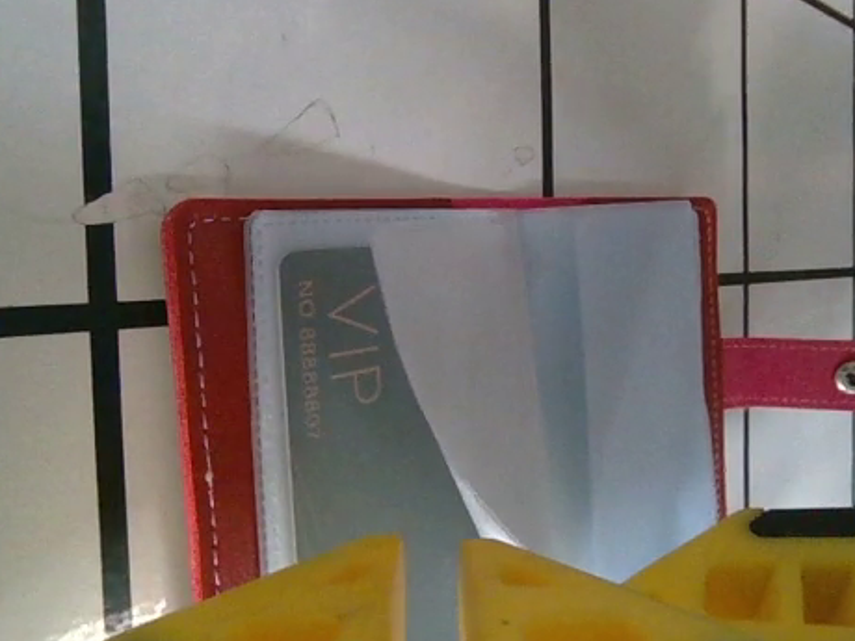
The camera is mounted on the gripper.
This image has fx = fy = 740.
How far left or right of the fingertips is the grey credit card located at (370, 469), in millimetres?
Approximately 10 millimeters left.
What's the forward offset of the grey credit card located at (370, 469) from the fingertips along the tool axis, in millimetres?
That'd be 29 millimeters.
